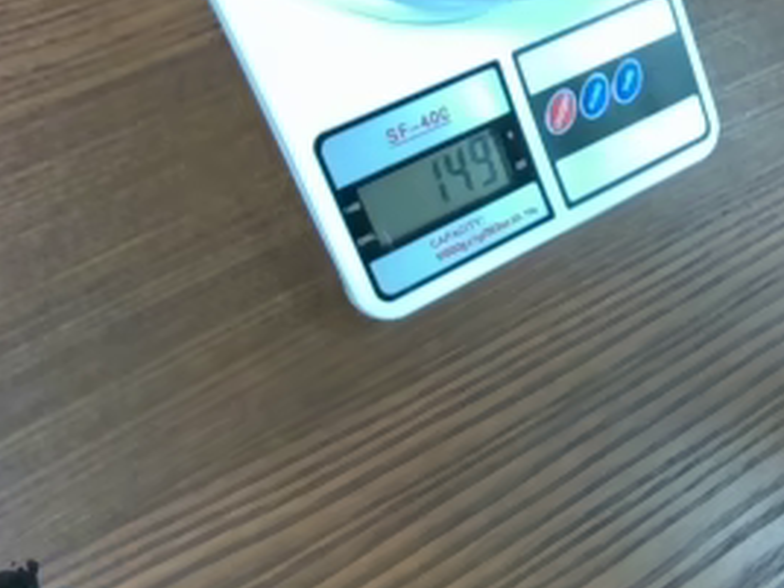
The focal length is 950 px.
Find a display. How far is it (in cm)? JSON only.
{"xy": [457, 176], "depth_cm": 30.2}
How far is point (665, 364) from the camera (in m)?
0.356
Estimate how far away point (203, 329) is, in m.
0.286
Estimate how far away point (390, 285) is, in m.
0.295
